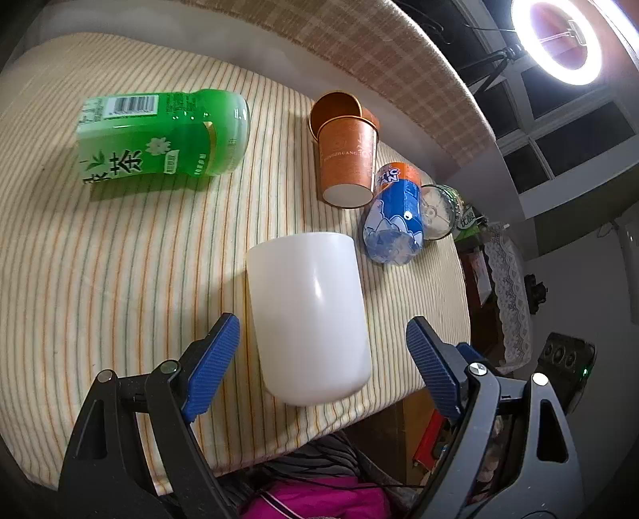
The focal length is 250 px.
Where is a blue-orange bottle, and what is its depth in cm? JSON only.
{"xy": [395, 216], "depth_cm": 23.6}
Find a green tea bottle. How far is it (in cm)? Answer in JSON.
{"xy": [164, 136], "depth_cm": 11.3}
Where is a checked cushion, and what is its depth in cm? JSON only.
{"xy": [399, 64], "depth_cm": 27.8}
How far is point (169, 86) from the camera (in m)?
0.17
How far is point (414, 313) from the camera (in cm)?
30.4
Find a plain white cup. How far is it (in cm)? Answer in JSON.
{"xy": [310, 315], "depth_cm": 11.9}
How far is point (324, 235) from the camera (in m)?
0.13
